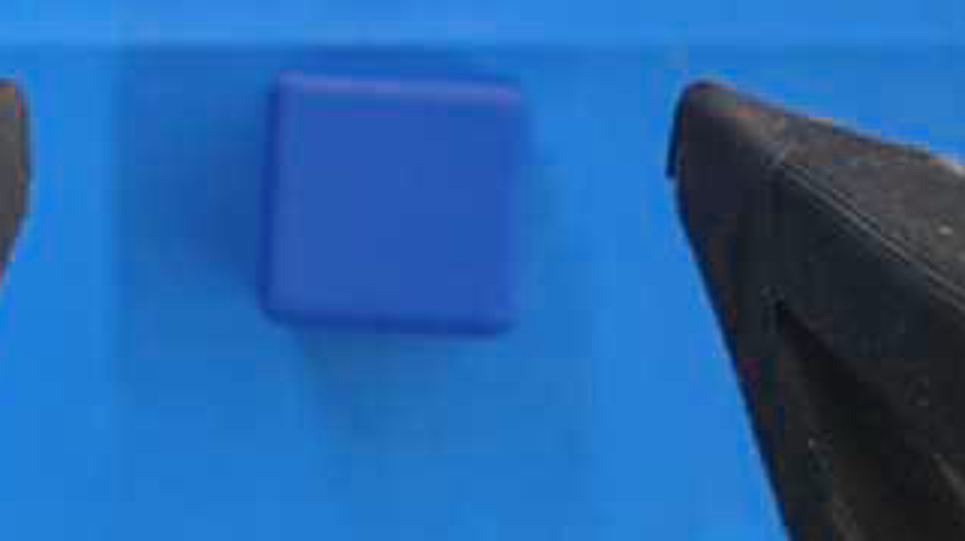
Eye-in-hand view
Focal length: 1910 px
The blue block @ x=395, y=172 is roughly 0.04 meters across.
